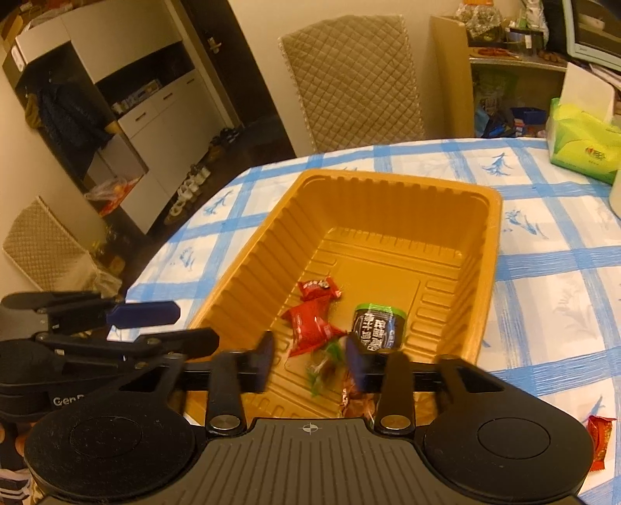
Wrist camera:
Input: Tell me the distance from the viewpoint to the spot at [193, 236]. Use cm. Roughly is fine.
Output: About 43 centimeters.
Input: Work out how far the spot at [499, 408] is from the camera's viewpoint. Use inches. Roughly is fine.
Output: About 2 inches.
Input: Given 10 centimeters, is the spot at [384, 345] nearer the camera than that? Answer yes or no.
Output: No.
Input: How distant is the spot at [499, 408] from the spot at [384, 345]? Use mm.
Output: About 167 millimeters.
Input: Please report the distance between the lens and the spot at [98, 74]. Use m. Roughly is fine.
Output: About 1.28 meters.
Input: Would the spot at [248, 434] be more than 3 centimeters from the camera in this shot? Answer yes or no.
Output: Yes.
